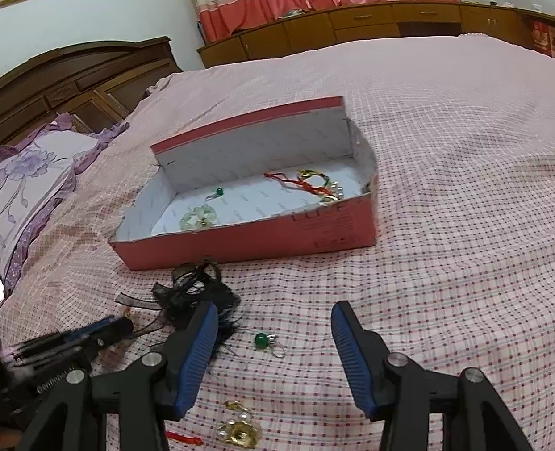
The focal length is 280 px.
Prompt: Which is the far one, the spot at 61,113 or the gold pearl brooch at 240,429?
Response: The spot at 61,113

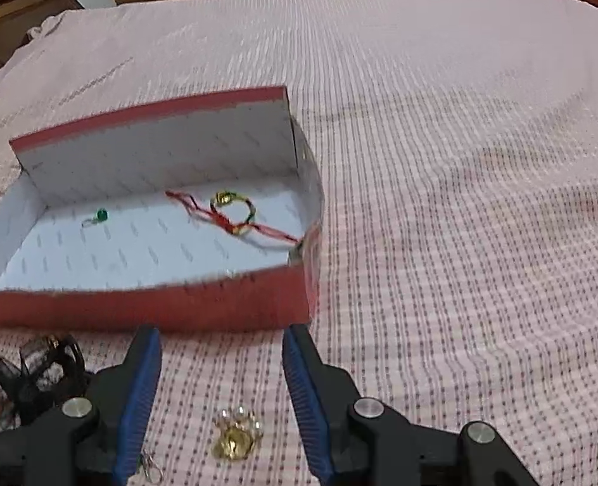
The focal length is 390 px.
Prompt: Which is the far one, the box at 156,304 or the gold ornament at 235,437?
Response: The box

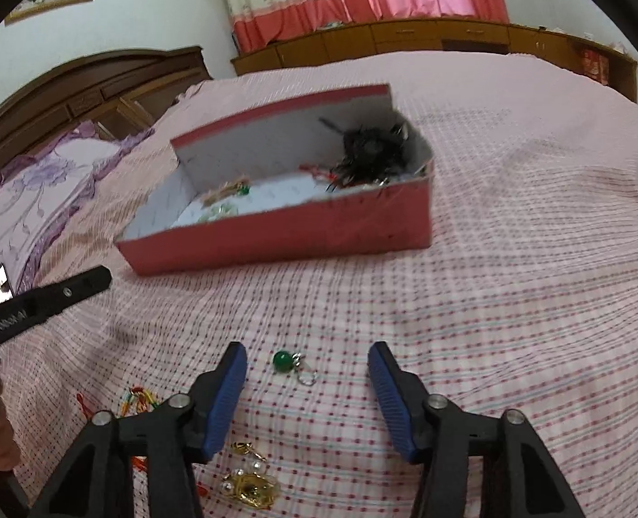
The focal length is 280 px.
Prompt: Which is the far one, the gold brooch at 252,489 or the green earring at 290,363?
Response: The green earring

